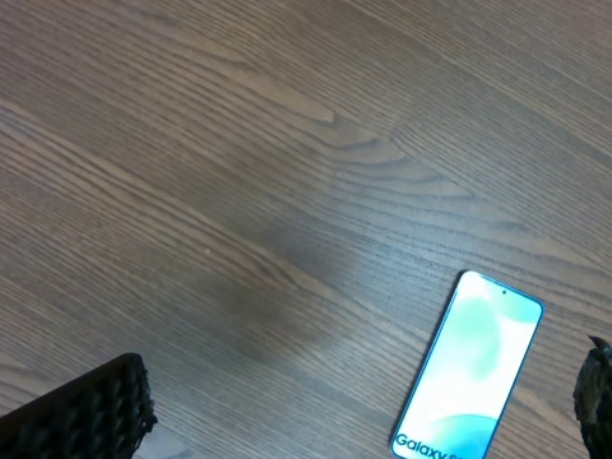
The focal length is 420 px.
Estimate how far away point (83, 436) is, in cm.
7.3
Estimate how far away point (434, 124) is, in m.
0.345
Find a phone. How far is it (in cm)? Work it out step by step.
Position in the image: (486, 330)
Endpoints: (424, 359), (509, 395)
Size in pixels = √((509 - 424)² + (395 - 359)²) = 92 px
Real size ≈ 7.6 cm
Distance from the camera = focal length · real size / size in pixels = 420 · 7.6 / 92 = 34.7 cm
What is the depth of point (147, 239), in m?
0.320
